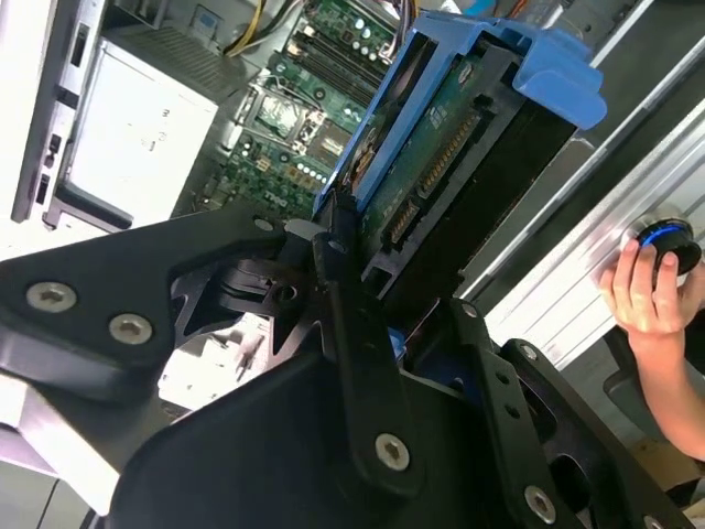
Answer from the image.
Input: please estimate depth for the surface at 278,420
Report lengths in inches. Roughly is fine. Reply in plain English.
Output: I'd say 3in.
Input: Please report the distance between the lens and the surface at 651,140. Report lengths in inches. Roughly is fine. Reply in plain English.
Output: Roughly 11in.
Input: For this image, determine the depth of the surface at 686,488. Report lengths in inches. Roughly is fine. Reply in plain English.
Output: 73in, roughly.
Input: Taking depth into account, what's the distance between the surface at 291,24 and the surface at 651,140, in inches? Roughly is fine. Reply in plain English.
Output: 12in or so.
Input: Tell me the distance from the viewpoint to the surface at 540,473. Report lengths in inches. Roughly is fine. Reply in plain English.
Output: Maybe 3in.
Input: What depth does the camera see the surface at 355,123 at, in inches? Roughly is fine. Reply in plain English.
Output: I'd estimate 17in.
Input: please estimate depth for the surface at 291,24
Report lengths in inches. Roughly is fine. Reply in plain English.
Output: 15in, roughly.
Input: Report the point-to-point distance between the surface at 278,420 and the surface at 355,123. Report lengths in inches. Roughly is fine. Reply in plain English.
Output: Roughly 16in.
